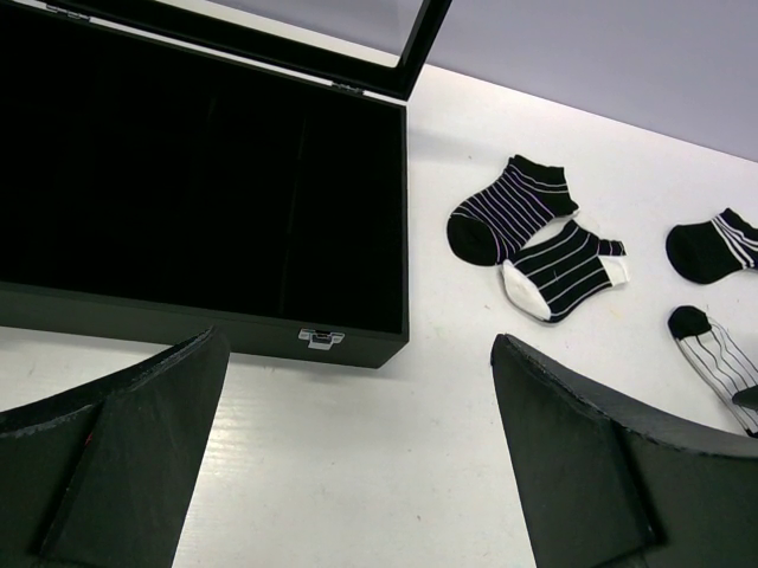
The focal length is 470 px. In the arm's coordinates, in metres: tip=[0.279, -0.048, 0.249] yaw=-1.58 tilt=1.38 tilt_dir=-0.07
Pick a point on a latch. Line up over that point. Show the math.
Latch: at (320, 340)
Where the gripper would land: (270, 451)
Offset right in the image ≈ 0.019 m
Offset up in the image ≈ 0.068 m
Image right, in the arm's axes = (cos(yaw), sin(yaw)) = (cos(-1.58), sin(-1.58)) = (-0.009, -1.000)
Image up, in the arm's axes = (-sin(yaw), cos(yaw)) = (1.000, -0.009)
Move = offset right · image right + offset up · image up = 0.019 · (-0.009, -1.000) + 0.068 · (1.000, -0.009) = (0.068, -0.020) m
Target = tip + move = (0.279, -0.048) + (0.068, -0.020) = (0.347, -0.068) m
Distance to move = √(0.068² + (-0.020)²) = 0.071 m
Lined up before moving (within 0.02 m)? 0.071 ≥ 0.02, so no
